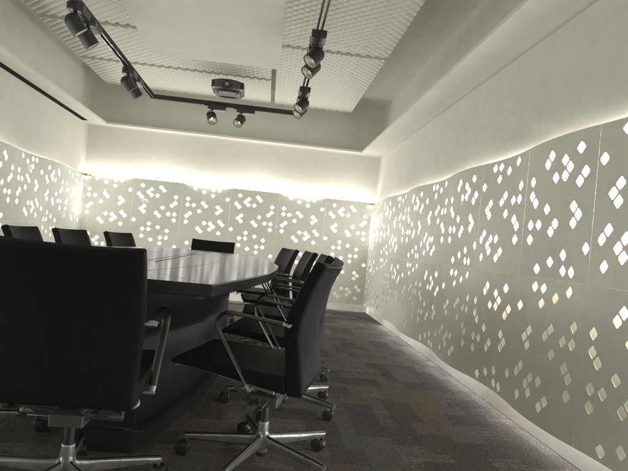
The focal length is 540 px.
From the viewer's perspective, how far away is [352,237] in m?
6.92

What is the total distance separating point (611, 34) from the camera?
90.9 inches

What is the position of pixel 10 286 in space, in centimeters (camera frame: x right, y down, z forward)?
(-81, 14, 145)

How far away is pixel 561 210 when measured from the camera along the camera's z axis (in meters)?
2.43

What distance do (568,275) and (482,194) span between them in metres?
1.10

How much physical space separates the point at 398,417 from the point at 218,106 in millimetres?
3613

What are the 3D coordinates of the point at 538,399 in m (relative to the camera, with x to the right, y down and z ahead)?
(1.01, 0.73, 2.44)

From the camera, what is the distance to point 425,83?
5.23 meters

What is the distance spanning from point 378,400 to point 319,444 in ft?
2.92

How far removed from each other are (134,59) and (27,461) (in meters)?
4.68

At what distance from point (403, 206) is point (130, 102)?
3760 millimetres

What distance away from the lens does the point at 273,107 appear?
22.9 ft

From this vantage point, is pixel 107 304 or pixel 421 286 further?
pixel 421 286

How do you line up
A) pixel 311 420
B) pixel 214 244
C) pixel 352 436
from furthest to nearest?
pixel 214 244 → pixel 311 420 → pixel 352 436

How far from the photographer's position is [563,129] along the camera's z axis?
2.62 m

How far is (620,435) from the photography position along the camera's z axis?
192cm

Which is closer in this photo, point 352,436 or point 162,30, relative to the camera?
point 352,436

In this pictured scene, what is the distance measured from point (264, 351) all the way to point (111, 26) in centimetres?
372

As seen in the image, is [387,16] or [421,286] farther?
[421,286]

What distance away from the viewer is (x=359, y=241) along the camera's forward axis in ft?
22.7

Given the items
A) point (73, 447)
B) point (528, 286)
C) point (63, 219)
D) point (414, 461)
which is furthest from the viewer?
point (63, 219)

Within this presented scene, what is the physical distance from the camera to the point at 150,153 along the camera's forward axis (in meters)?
6.84

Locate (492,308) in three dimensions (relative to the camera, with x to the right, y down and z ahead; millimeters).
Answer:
(994, 406, 3035)
